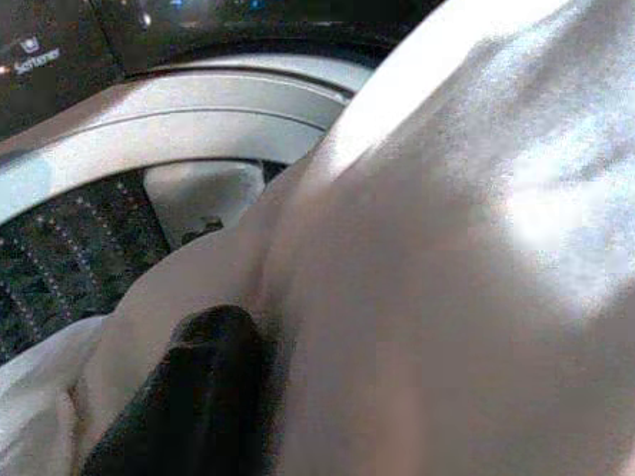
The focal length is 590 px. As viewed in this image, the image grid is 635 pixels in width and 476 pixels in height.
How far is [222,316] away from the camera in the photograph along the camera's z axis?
8.6 centimetres

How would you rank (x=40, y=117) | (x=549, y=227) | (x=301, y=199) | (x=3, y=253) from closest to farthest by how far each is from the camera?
1. (x=549, y=227)
2. (x=301, y=199)
3. (x=40, y=117)
4. (x=3, y=253)

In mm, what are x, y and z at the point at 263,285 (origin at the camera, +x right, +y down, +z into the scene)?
(-10, 9, 103)

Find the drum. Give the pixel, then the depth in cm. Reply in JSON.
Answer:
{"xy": [0, 289], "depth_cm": 43.1}

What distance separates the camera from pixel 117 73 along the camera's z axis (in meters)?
0.349

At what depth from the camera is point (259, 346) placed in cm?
8.4

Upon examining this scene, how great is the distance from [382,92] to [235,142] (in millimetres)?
329

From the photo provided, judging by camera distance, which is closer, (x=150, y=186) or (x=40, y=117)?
(x=40, y=117)

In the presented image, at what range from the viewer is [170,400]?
71 millimetres

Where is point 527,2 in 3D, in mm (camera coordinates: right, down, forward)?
(31, -35, 89)

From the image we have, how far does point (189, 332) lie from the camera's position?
0.085 meters

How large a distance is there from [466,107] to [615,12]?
2.1 cm

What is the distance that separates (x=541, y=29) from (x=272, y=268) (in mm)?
56

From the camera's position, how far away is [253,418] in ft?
0.234

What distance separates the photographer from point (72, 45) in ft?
1.047

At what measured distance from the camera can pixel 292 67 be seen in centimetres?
38.9

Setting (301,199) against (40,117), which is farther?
(40,117)
